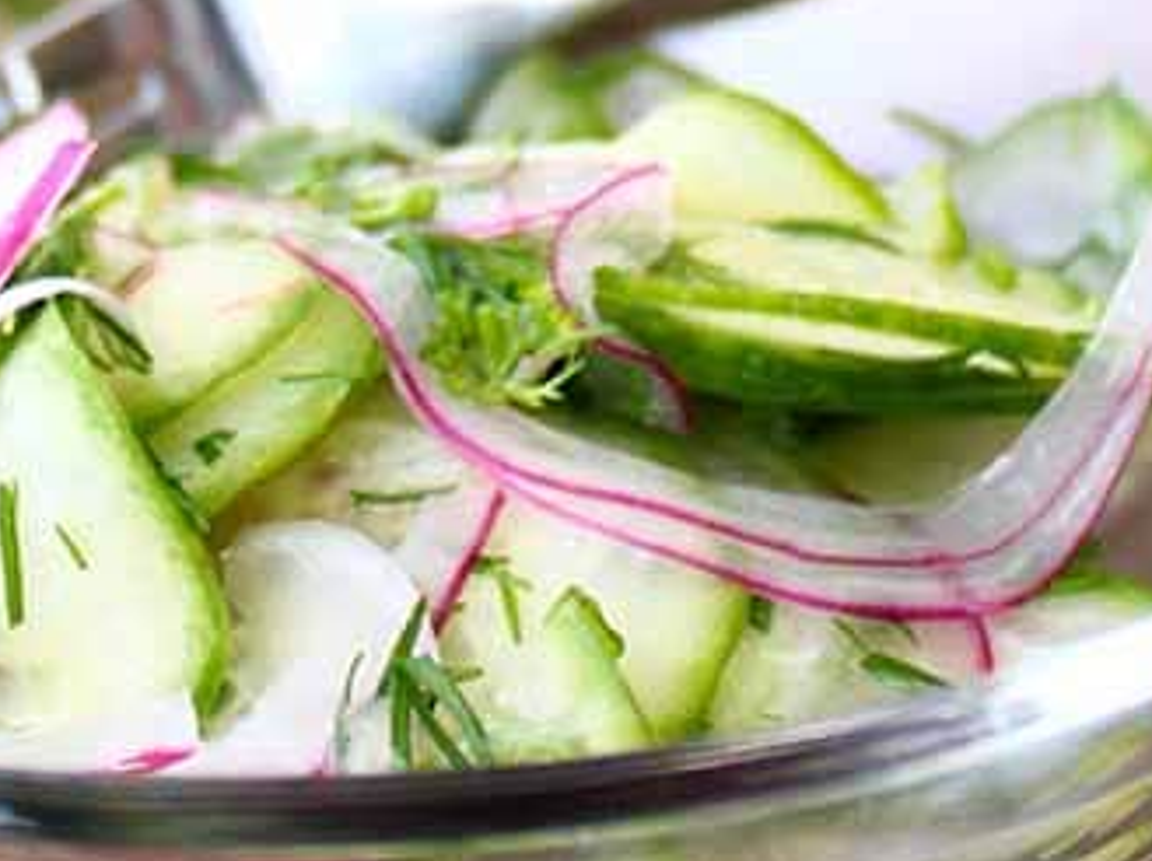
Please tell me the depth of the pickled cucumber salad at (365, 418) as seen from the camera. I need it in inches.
around 15.3 in
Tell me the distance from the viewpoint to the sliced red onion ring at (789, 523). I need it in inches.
around 15.1 in
